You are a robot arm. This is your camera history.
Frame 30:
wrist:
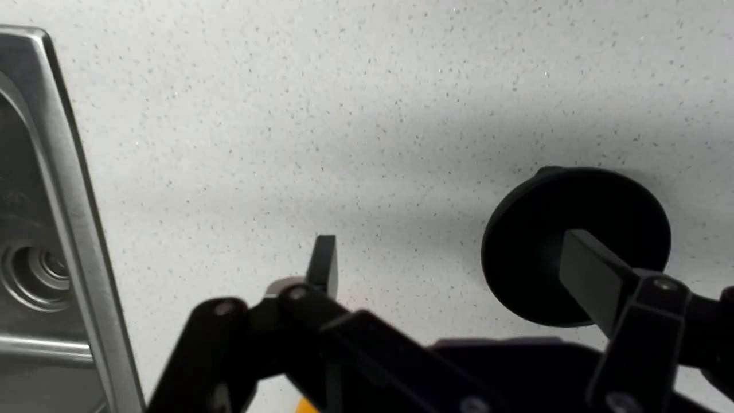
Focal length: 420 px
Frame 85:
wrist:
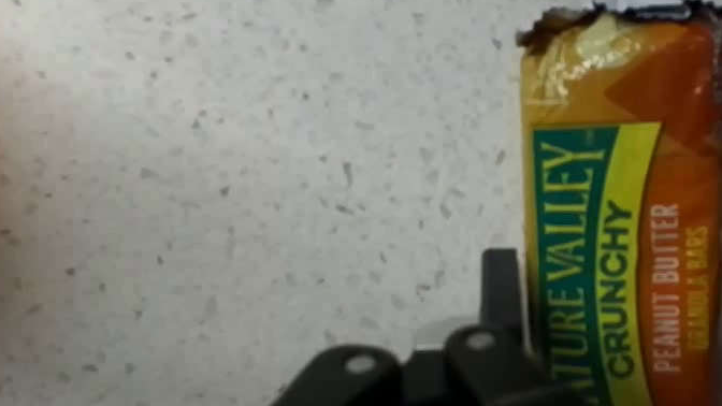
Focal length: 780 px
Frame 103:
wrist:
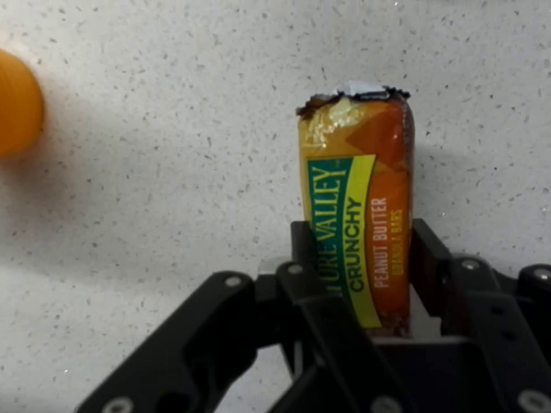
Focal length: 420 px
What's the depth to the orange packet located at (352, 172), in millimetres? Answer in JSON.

{"answer_mm": 143}

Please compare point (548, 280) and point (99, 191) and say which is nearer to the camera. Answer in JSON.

{"answer": "point (548, 280)"}

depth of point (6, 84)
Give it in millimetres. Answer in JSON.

{"answer_mm": 201}

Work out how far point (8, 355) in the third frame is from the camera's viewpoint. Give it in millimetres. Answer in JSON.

{"answer_mm": 274}

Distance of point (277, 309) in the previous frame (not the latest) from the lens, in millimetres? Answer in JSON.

{"answer_mm": 194}

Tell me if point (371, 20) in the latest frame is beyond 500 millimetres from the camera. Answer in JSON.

{"answer": false}

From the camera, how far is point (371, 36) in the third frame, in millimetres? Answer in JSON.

{"answer_mm": 207}

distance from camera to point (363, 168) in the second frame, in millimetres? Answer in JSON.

{"answer_mm": 183}

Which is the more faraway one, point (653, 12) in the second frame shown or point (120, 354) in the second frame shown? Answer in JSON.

{"answer": "point (120, 354) in the second frame shown"}

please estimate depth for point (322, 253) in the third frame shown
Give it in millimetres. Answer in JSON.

{"answer_mm": 154}

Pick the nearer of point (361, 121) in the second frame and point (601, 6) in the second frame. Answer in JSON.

{"answer": "point (601, 6) in the second frame"}

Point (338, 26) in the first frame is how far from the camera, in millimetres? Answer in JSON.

{"answer_mm": 305}

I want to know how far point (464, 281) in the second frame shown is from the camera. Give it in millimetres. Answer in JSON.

{"answer_mm": 182}

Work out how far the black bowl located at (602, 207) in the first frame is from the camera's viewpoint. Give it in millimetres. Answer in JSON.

{"answer_mm": 311}

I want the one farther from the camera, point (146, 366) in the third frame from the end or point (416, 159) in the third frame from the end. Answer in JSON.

{"answer": "point (146, 366) in the third frame from the end"}

